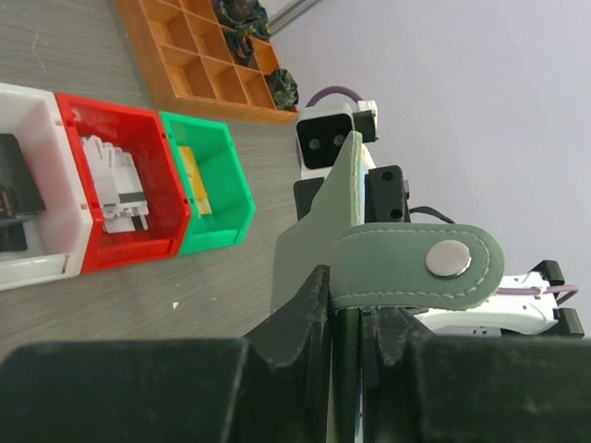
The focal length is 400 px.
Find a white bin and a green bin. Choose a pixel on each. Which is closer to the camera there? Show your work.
White bin: pixel (0, 108), depth ≈ 36.9 cm
Green bin: pixel (231, 219), depth ≈ 60.6 cm
Comparison: 36.9 < 60.6
Closer to the camera: white bin
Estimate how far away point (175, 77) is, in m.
0.657
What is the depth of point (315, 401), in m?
0.082
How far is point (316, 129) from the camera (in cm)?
28.0
